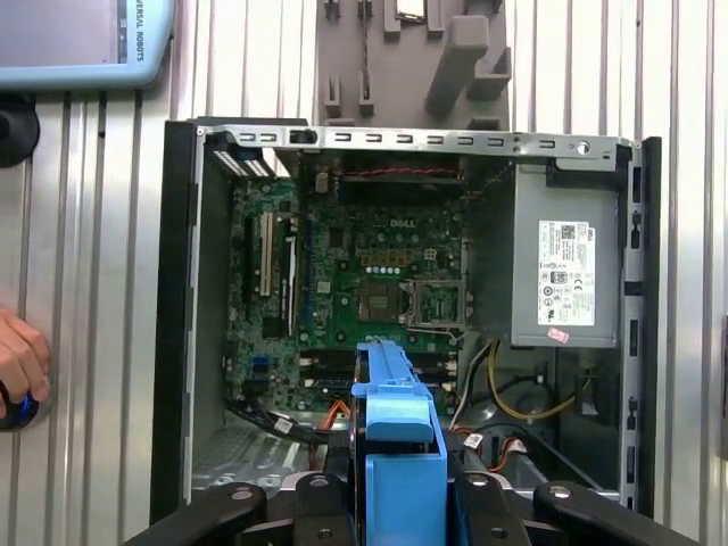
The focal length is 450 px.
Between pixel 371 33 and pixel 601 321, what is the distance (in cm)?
37.9

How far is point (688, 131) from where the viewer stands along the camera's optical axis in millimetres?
500

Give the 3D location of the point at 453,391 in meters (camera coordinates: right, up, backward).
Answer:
(0.096, -0.118, -0.469)

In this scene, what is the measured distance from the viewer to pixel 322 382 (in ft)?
1.516

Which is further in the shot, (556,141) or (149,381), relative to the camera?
(149,381)

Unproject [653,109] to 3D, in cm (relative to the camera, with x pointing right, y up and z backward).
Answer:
(32.8, 18.9, -50.1)

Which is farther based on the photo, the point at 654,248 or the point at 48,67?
the point at 48,67

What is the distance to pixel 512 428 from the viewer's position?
1.519ft

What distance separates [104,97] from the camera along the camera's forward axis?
19.65 inches

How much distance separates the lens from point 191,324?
32.2 cm

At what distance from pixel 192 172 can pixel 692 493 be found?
60.2cm

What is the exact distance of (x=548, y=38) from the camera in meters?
0.503

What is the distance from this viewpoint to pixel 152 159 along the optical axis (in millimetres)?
497

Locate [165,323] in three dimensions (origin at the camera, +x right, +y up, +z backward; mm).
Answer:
(-138, -32, -318)

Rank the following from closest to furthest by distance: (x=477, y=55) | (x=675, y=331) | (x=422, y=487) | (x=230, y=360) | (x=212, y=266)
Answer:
(x=422, y=487), (x=477, y=55), (x=212, y=266), (x=230, y=360), (x=675, y=331)

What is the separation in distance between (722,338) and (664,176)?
0.190 metres

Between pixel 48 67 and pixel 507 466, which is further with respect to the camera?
pixel 48 67

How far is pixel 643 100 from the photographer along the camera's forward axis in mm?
501

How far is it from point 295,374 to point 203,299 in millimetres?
145

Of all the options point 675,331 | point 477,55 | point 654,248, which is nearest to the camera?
point 654,248

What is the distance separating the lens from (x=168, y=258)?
319 millimetres

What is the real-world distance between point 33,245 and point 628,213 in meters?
0.583

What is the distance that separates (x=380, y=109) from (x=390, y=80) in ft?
0.115
